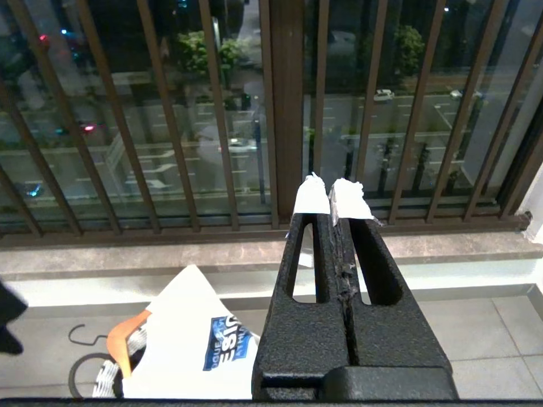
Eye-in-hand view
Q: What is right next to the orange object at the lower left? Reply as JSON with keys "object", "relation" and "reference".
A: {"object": "white item with blue print", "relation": "next to", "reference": "orange object"}
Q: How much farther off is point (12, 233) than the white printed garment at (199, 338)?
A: 30.7 centimeters
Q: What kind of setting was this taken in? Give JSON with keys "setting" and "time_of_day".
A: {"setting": "indoors or on an enclosed balcony with a tiled floor, by a barred window above a street", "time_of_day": "night"}
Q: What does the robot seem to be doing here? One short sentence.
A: It looks like the gripper is near a white item with a blue print, maybe to pick it up or handle it, but the exact task isn't clear.
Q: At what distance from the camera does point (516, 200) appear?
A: 111.5 centimeters
